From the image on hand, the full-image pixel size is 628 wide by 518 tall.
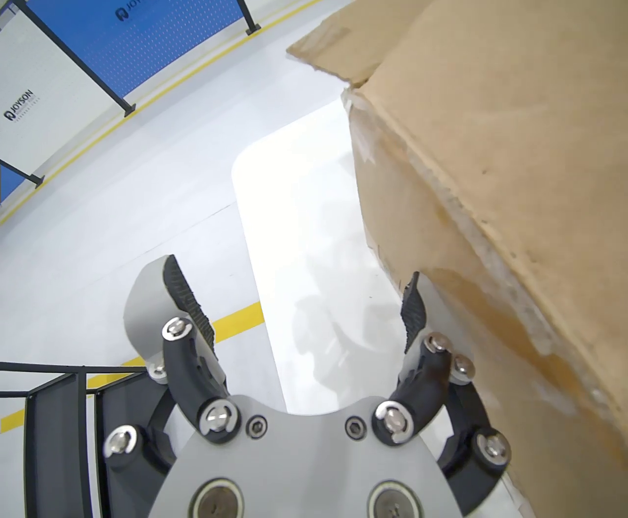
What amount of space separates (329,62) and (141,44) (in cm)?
282.4

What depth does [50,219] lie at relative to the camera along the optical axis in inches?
75.44

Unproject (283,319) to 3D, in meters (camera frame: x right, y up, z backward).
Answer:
(-0.021, -0.057, -0.241)

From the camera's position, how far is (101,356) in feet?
3.791

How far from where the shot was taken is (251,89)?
5.362 ft

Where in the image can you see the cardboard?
[490, 147]

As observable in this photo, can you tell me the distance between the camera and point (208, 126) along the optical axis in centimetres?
163.2

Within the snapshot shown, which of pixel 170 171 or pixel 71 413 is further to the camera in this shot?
pixel 170 171

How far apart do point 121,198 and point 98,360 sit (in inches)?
43.98

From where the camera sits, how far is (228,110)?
5.334 ft

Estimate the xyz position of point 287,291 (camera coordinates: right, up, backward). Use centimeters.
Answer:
(-1.8, -2.9, -25.1)

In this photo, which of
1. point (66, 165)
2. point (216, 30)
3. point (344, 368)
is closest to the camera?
point (344, 368)

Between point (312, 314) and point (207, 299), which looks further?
point (207, 299)

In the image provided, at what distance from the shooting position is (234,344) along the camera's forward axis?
0.975 m

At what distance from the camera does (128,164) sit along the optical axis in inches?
70.80

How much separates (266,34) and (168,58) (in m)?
0.910

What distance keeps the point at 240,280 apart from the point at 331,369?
932 millimetres

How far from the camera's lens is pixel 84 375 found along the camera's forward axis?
0.751 m
